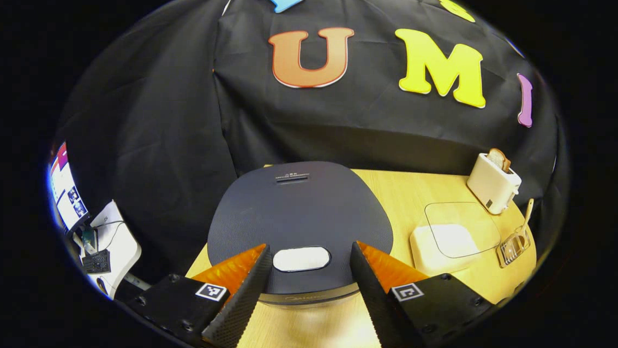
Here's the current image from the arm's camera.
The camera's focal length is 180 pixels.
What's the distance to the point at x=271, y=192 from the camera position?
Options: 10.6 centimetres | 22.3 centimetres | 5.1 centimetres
22.3 centimetres
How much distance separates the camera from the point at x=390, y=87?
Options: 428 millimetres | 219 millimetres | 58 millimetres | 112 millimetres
428 millimetres
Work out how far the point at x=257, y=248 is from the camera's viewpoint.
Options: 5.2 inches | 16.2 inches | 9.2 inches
5.2 inches
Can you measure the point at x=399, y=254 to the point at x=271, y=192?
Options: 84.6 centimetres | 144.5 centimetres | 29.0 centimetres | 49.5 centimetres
29.0 centimetres
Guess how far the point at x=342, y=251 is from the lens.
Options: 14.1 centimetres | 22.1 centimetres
14.1 centimetres
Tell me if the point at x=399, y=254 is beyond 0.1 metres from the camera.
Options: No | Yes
Yes
